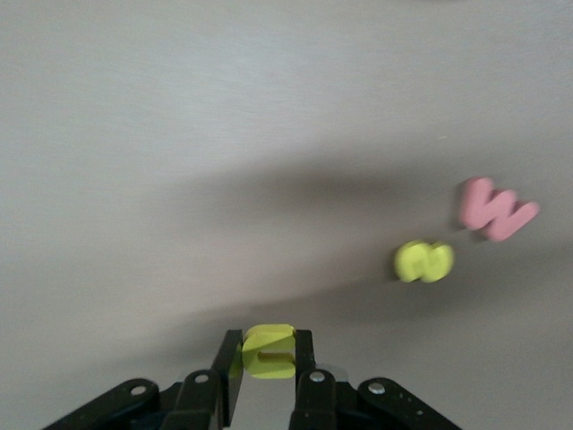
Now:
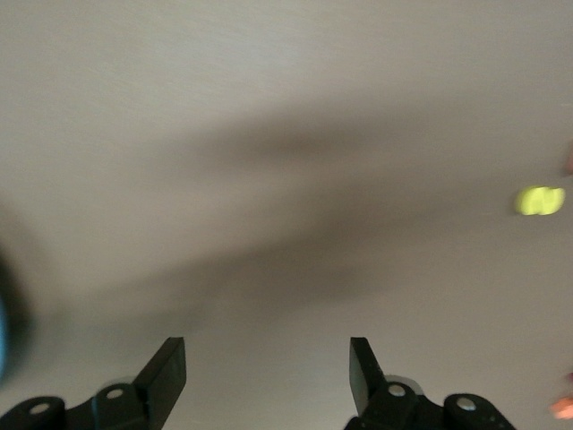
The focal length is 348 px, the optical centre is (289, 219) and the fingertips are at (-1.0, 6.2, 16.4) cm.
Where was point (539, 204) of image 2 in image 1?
[420, 267]
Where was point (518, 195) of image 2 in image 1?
[397, 253]
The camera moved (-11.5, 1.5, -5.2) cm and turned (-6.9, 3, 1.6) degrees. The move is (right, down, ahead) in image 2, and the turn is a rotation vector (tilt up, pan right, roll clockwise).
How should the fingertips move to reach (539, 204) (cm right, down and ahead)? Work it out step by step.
Same point in image 1: (420, 267)
Lens distortion: small
Without the rotation = (420, 267) rotated by (6.9, -3, -1.6) degrees = (399, 221)
Shift in x = 399 - 539 = -140 px
Pixels from centre = 399 - 289 = 110 px
Depth = (focal length · move right - pixels from centre · move ahead) / shift = (348 · (-11.5) - 110 · (-5.2)) / (-140) = (-4002 - (-572)) / (-140) = -3430 / (-140) = 24.5 cm
Right of the camera ≈ 17.8 cm
Down from the camera ≈ -1.0 cm
Offset = (right, down, depth) - fingertips = (17.8, -1.0, 24.5) - (-1.0, 6.2, 16.4) = (18.8, -7.2, 8.1) cm
Is that point where the fingertips would close? no
